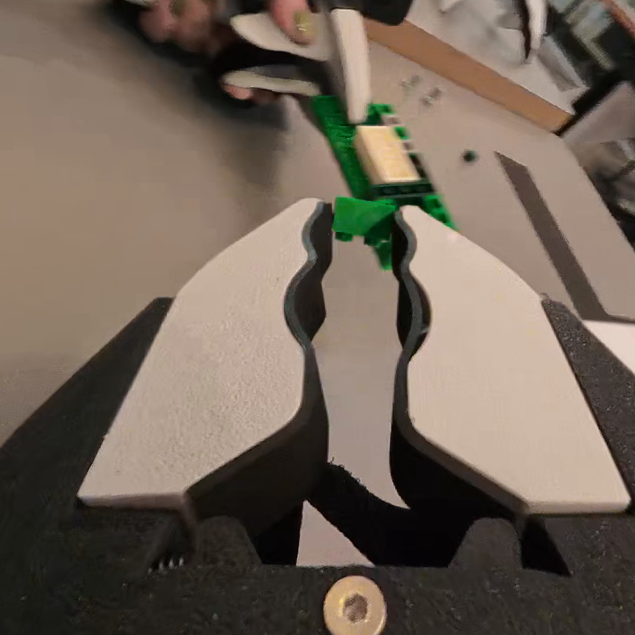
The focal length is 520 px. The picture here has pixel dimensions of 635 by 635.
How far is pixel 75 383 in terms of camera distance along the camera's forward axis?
0.082 metres

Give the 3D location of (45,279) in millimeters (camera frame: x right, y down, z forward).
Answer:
(-92, -15, 187)

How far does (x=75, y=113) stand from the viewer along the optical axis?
22.9 cm

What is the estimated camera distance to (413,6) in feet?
1.537

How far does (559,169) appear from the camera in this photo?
1.777 ft

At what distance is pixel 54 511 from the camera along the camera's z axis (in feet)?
0.222

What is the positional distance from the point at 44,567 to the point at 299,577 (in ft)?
0.092

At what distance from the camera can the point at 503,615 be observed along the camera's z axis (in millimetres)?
52

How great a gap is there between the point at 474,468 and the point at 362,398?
0.552ft

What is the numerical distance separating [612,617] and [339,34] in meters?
0.240

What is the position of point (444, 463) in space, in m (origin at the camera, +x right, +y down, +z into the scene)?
(0.017, 0.018, 0.069)

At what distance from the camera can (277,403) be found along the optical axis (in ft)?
0.254

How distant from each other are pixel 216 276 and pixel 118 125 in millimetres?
175

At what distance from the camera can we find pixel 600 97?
2023 mm

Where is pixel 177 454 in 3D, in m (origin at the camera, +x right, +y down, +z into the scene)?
(-0.018, 0.017, 0.072)

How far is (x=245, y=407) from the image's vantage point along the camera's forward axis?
77mm

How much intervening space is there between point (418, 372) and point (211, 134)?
0.227 metres
